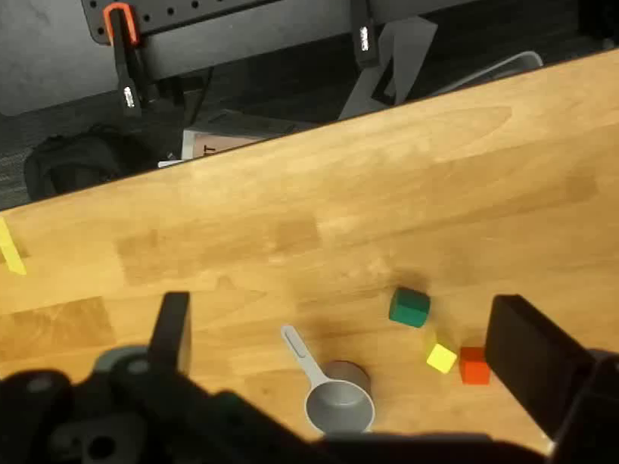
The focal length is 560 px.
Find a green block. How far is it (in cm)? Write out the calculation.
Location: (409, 303)
Edges: (391, 302), (429, 313)
Apparent size = √((429 − 391)² + (313 − 302)²) = 40 px
Actual size ≈ 4.3 cm
Depth = focal length × actual size ÷ apparent size = 560 × 4.3 ÷ 40 = 60.2 cm
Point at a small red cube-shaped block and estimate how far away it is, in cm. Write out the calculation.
Location: (472, 371)
Edges: (475, 347), (475, 384)
Apparent size = 384 − 347 = 37 px
Actual size ≈ 4.3 cm
Depth = focal length × actual size ÷ apparent size = 560 × 4.3 ÷ 37 = 65.1 cm
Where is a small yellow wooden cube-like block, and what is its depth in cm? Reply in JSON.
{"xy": [442, 358], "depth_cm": 65.3}
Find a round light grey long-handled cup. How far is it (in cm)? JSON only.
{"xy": [338, 397], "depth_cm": 73.9}
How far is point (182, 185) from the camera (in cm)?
68.9
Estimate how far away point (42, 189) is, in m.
1.427
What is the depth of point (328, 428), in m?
0.708
